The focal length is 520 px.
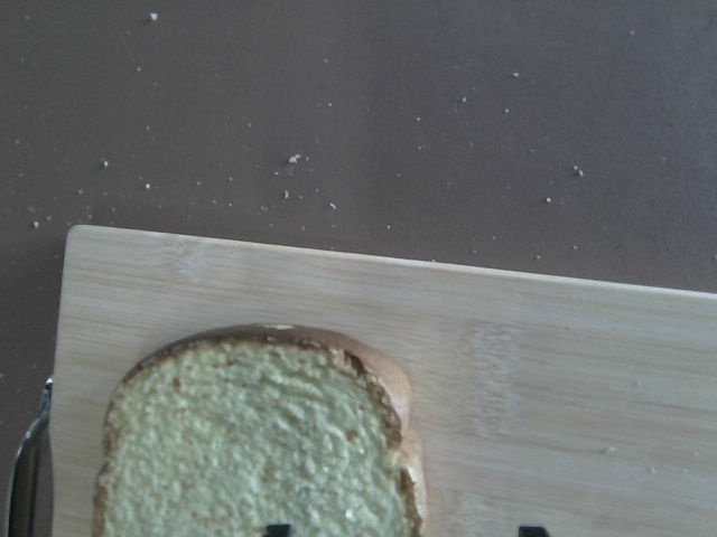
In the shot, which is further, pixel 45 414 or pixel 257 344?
pixel 45 414

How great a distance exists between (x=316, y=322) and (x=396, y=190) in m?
0.057

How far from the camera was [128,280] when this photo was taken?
195 millimetres

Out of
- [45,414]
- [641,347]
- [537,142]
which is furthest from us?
[45,414]

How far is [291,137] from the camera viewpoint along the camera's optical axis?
0.199 meters

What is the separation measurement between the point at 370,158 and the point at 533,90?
6.3 cm

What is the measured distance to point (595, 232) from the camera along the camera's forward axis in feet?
0.590

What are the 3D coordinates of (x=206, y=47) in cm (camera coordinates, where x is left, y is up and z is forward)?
(6.1, 8.7, 20.5)

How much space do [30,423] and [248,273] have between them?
0.124 metres

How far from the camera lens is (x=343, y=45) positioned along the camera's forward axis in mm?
195

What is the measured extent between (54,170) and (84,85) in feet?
0.124

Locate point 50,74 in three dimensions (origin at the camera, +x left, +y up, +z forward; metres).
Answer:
(0.130, 0.081, 0.218)

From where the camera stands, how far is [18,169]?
0.221 meters

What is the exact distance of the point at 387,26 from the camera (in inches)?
7.56

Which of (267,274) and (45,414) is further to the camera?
(45,414)

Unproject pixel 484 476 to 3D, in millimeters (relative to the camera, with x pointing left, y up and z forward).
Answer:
(-41, -70, 172)

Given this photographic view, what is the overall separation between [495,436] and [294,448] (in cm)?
6.6

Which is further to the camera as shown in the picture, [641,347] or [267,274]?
[267,274]

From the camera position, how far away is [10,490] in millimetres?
214

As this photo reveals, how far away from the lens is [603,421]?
0.165 meters

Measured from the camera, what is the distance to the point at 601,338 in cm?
16.5

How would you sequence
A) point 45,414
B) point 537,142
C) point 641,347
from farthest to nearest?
point 45,414
point 537,142
point 641,347

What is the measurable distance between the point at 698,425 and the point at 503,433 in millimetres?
59
